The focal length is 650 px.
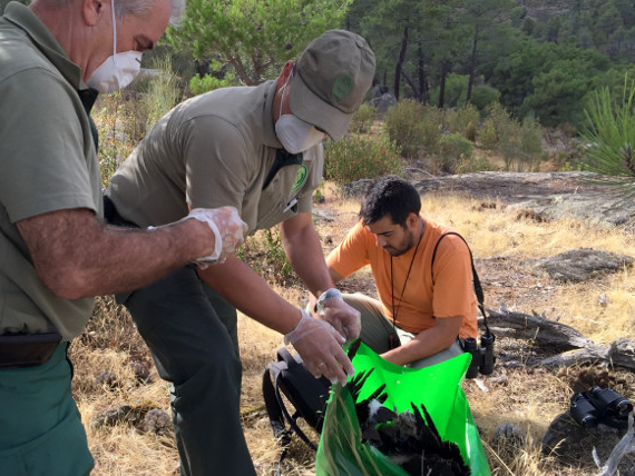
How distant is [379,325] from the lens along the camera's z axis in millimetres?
3281

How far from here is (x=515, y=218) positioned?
804 cm

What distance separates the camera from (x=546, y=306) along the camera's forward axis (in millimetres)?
4814

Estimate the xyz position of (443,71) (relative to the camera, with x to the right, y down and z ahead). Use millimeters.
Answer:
(6169, -8153, 32146)

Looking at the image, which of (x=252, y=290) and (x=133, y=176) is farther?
(x=133, y=176)

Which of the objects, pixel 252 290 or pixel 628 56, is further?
pixel 628 56

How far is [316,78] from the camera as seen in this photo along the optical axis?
1.85 m

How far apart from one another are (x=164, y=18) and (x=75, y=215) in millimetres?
559

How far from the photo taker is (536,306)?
15.9ft

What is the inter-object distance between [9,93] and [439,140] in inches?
594

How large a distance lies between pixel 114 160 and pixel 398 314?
2.18 metres

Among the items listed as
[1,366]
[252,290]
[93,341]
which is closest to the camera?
[1,366]

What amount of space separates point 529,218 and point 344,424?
265 inches

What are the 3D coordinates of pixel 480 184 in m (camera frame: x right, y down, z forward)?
(2.84, -0.95, 11.52)

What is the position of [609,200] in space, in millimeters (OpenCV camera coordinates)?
(3609, -463, 8229)

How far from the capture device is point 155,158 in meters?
1.99

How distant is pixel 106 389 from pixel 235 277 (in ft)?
5.76

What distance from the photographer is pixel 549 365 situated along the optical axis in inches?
140

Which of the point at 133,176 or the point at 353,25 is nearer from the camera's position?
the point at 133,176

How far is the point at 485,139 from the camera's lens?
61.6ft

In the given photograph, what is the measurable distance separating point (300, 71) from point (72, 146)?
3.08 ft

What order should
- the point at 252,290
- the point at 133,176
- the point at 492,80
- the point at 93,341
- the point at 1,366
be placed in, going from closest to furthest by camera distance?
the point at 1,366
the point at 252,290
the point at 133,176
the point at 93,341
the point at 492,80

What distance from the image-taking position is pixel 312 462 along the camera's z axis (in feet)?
8.69
